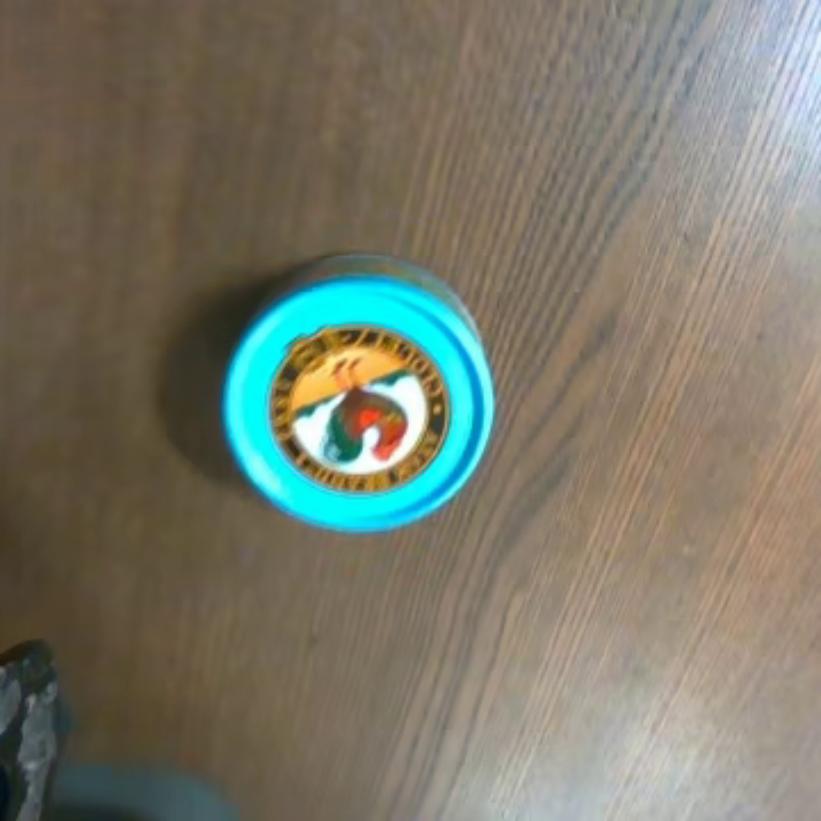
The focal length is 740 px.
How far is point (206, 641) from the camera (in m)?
0.264
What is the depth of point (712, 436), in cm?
24.8
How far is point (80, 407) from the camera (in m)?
0.229
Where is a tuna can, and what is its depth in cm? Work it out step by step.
Location: (359, 384)
Endpoints: (224, 393), (493, 393)
Size in pixels = 493 - 224 = 269 px
Real size ≈ 7.1 cm
Distance = focal length * real size / size in pixels = 740 * 7.1 / 269 = 19.5 cm
